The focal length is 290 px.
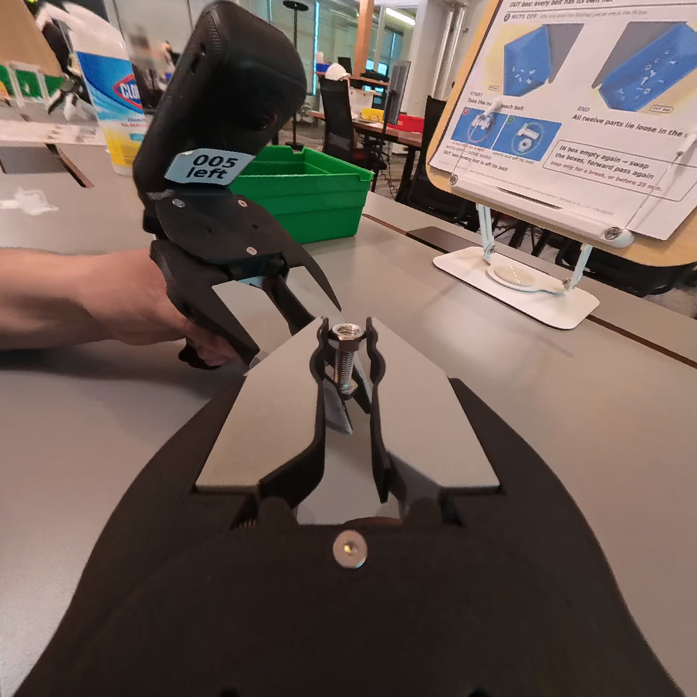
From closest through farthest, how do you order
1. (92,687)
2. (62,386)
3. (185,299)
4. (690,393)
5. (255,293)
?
(92,687) < (185,299) < (255,293) < (62,386) < (690,393)

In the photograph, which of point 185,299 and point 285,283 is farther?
point 285,283

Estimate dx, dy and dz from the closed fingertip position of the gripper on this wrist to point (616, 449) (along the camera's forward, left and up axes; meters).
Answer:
(0.092, -0.224, -0.099)

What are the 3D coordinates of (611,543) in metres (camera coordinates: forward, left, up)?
(0.186, -0.168, -0.124)

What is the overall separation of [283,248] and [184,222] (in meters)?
0.054

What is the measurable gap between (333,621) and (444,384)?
6.6cm

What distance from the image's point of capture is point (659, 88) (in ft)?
0.860

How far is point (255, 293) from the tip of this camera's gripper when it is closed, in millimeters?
52

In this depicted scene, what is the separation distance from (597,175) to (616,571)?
1.126ft

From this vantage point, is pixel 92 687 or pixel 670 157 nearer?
pixel 92 687

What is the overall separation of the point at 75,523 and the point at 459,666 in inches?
8.18

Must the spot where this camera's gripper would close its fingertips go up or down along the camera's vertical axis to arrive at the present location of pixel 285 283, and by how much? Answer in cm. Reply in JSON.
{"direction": "up", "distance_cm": 2.4}

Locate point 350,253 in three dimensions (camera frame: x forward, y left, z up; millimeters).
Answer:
(472, -3, 153)

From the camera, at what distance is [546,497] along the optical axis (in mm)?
62

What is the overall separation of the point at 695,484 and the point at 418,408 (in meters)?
0.303

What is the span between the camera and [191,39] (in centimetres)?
11.0

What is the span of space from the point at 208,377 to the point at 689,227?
0.441m

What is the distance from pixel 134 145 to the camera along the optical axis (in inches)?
23.65

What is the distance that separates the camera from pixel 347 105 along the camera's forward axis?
2.359 metres

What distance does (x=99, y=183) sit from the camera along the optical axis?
1.873 ft

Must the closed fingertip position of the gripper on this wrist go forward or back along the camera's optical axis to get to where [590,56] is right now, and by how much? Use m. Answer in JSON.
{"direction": "forward", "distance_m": 0.138}

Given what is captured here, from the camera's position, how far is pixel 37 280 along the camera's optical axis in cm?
18.9

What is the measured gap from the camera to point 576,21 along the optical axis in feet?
0.968

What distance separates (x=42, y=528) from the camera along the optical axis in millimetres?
154

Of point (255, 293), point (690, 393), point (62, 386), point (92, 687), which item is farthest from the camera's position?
point (690, 393)

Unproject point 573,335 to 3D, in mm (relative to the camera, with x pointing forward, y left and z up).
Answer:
(373, -287, 16)
